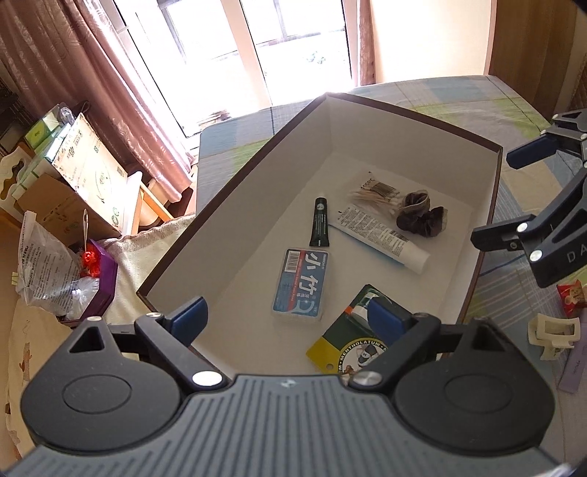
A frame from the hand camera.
### Which horizontal direction must the dark scrunchie itself travel to be centred in the picture?
left

### Move the purple box at (98,278), not the camera: which way, horizontally, gets it centred in the image?
right

### Which direction, right or left, would a robot push the dark green tube at (320,222) to get it to the purple box at (98,278)?
left

### Which horizontal direction does the green-yellow Mentholatum card take toward the brown-rimmed box at (234,191) in this image, right or left?
left

### Horizontally in the photo, is the path from the white tube at (378,236) to the purple box at (98,278) to the right or to the left?
left

